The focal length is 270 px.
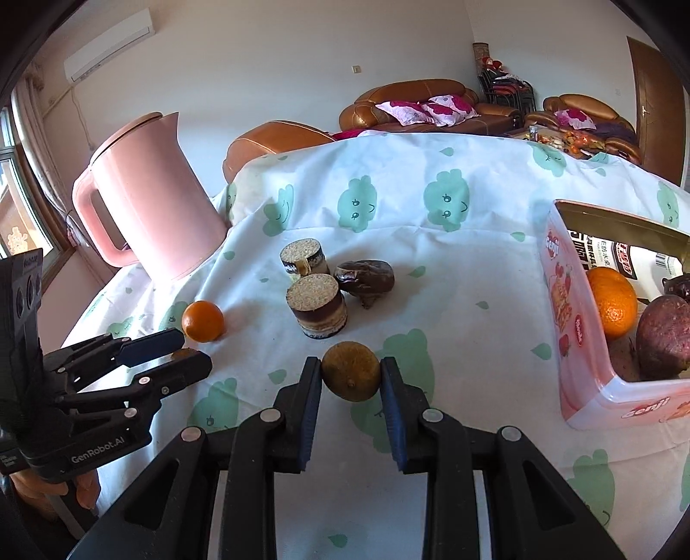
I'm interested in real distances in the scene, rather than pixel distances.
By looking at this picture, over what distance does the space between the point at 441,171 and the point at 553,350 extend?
18.8cm

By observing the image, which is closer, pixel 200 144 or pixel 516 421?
pixel 516 421

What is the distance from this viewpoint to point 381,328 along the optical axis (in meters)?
0.17

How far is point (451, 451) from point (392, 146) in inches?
11.11

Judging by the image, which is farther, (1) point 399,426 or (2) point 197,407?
(2) point 197,407

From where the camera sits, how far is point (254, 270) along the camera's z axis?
9.71 inches

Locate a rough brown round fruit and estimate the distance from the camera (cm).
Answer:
(349,376), 10.9 cm

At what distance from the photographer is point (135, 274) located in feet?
1.05

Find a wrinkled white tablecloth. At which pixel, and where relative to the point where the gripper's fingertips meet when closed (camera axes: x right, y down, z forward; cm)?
[431,267], offset (6.1, -5.8, 5.9)

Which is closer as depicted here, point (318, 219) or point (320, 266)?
point (320, 266)

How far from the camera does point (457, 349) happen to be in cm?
13.8

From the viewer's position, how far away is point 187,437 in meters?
0.06

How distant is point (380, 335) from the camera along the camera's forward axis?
0.16m

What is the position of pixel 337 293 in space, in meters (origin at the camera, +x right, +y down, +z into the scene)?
(-0.006, -0.002, 0.160)

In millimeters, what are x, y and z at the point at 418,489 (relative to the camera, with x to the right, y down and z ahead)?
(31, 86, 92)

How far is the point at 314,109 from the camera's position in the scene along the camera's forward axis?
79.64 inches

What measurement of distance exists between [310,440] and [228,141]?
239.3 centimetres

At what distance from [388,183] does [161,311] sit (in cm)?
28.8

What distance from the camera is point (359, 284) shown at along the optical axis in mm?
165
